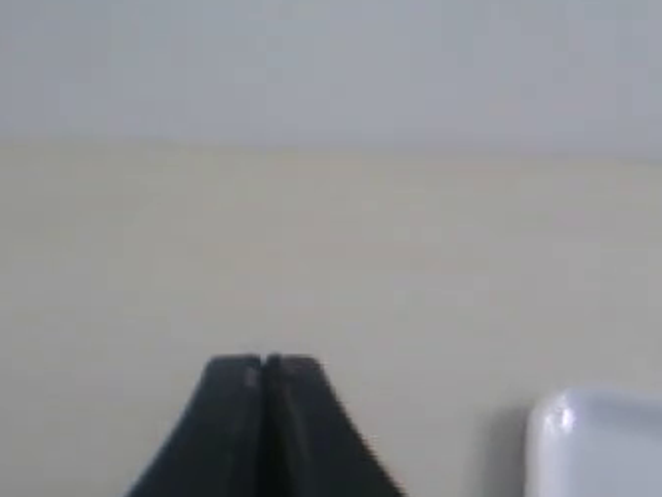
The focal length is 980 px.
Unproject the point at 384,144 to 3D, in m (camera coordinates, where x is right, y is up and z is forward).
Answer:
(0.040, 0.077, 0.719)

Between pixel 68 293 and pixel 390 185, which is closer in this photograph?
pixel 68 293

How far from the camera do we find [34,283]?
55.6 centimetres

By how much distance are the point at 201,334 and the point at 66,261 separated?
0.114m

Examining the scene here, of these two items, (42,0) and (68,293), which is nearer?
(68,293)

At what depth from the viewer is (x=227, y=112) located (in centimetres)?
70.8

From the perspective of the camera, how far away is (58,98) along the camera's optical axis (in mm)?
703

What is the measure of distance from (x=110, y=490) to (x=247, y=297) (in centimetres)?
15.8

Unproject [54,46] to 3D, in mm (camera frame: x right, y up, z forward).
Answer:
(-198, 144, 682)

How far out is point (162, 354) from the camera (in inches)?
19.67

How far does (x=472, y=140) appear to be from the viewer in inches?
28.19

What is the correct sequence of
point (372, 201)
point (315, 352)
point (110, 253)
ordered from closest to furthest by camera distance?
point (315, 352) → point (110, 253) → point (372, 201)

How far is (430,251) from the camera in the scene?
598 millimetres

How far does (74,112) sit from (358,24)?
0.721 feet

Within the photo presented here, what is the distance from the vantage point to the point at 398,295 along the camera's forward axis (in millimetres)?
553

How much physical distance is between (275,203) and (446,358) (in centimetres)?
19.2

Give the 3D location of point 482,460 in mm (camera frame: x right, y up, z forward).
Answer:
(65, -91, 441)

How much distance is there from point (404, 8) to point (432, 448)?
33.2 centimetres

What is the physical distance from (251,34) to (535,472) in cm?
37.5

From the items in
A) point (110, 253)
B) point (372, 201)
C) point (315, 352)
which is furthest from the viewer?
point (372, 201)

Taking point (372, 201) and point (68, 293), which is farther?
point (372, 201)

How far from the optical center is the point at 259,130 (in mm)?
715

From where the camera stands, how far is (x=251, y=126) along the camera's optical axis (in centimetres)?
71.4
